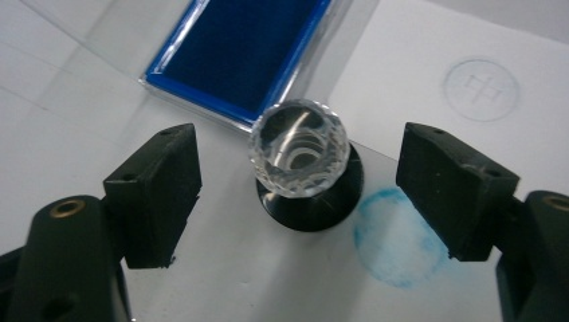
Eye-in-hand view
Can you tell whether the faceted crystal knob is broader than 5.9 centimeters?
No
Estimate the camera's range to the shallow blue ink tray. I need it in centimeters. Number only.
17.2
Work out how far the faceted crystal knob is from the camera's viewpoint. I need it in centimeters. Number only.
9.9
